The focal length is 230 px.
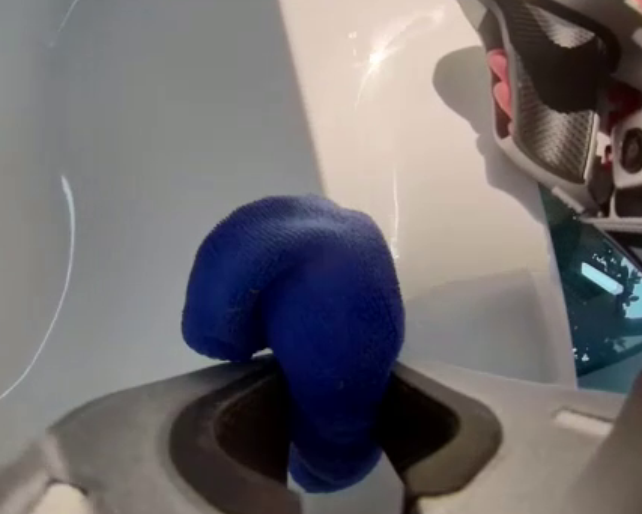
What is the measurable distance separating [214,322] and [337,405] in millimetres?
57

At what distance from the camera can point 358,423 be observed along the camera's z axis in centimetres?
8.2

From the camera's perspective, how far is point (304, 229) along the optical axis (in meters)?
0.071

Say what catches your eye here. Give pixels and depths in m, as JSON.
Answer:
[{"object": "blue cloth", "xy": [305, 314], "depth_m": 0.074}]

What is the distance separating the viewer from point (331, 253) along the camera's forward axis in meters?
0.068

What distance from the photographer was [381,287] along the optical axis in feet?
0.233

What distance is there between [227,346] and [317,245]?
0.176ft

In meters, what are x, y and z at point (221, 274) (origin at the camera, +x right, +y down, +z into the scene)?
(-0.034, 0.006, 0.076)

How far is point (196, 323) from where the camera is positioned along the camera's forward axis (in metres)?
0.082

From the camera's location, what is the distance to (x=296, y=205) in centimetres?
7.5

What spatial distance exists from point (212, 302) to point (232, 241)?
24mm

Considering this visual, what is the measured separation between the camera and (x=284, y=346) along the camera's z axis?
78 millimetres

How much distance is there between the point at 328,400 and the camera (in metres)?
0.080

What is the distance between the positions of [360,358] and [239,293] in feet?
0.155

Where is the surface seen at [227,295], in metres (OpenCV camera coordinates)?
(-0.033, 0.014, 0.077)
